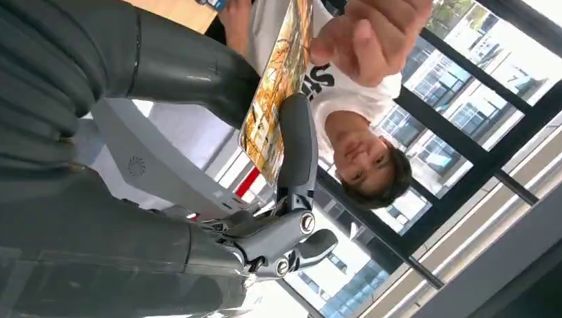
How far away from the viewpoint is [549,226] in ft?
8.940

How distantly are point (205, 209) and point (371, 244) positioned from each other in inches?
118.16

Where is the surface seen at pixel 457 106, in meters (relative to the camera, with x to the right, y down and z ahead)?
(1.940, -0.575, 3.228)

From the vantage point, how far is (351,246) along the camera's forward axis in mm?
3781

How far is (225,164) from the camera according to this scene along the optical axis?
3.481 m

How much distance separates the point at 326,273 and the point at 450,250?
1537mm

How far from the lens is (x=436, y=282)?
10.807ft

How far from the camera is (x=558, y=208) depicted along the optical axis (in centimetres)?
269.9

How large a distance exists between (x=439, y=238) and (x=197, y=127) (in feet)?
10.026

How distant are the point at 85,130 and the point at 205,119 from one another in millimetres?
1156

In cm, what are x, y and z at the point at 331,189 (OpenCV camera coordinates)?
(61.0, 37.1, 356.5)

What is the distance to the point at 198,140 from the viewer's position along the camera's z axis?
2.793 meters

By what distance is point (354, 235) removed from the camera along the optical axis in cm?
375.4

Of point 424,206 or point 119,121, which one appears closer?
point 119,121

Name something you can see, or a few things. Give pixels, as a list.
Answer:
- card (274, 110)

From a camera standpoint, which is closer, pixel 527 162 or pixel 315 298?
pixel 527 162

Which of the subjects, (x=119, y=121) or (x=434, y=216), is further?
(x=434, y=216)

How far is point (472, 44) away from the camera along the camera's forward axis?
311.4cm
